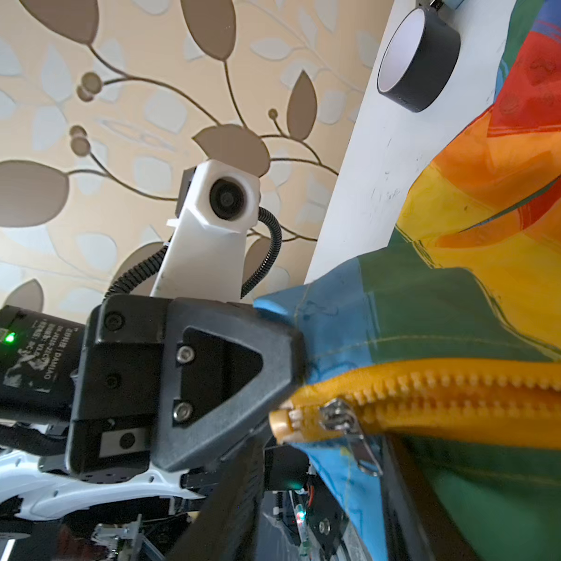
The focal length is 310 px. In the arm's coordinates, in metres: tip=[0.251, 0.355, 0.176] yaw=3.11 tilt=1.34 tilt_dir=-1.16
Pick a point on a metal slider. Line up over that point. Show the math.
Metal slider: at (340, 413)
Going straight down, the gripper lands at: (344, 453)
Error right in the picture ≈ 0.010 m
Error up in the picture ≈ 0.008 m
Picture right, in the arm's axes = (cos(yaw), sin(yaw)) = (cos(3.11), sin(3.11)) = (-1.000, 0.032)
Picture up, in the arm's axes = (-sin(yaw), cos(yaw)) = (-0.032, -1.000)
Move = error right * picture right + error up * picture up = 0.010 * (-1.000, 0.032) + 0.008 * (-0.032, -1.000) = (-0.010, -0.008) m
Goal = tip + move = (0.251, 0.355) + (-0.010, -0.008) = (0.241, 0.347) m
Distance to move = sqrt((-0.010)^2 + (-0.008)^2) = 0.013 m
Lined up to begin with (within 0.02 m)? 0.013 < 0.02, so yes
